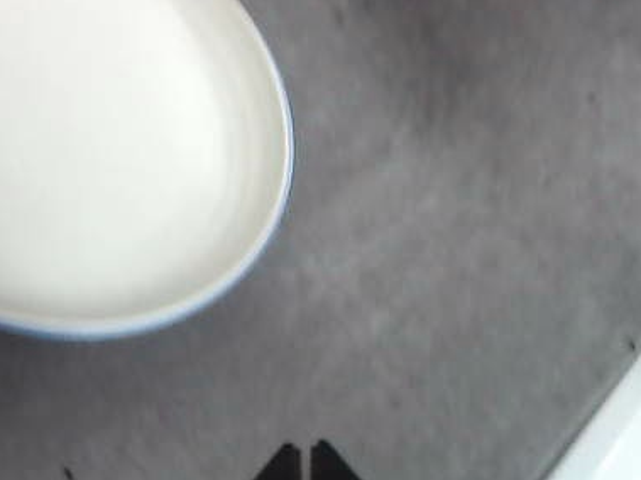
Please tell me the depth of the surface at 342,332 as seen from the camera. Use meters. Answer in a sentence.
Seen from the camera, the surface at 342,332 lies at a depth of 0.37m.

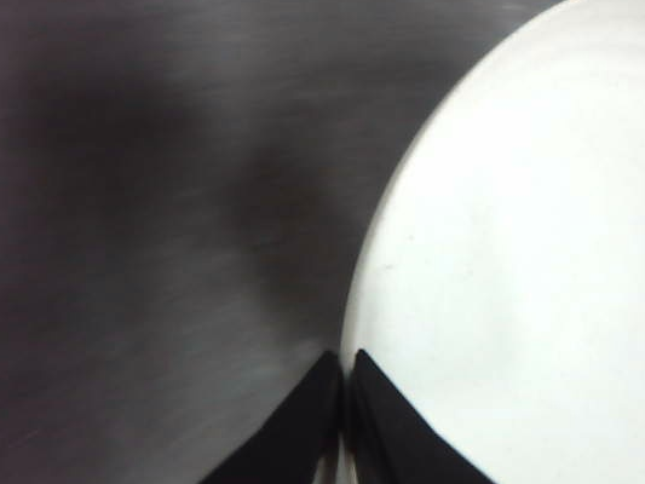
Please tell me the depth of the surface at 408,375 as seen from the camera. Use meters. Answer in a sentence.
Seen from the camera, the surface at 408,375 lies at a depth of 0.13m.

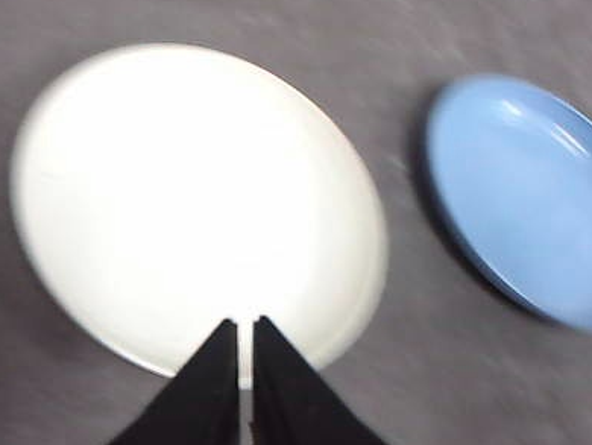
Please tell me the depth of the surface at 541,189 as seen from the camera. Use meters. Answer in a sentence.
Seen from the camera, the surface at 541,189 lies at a depth of 0.52m.

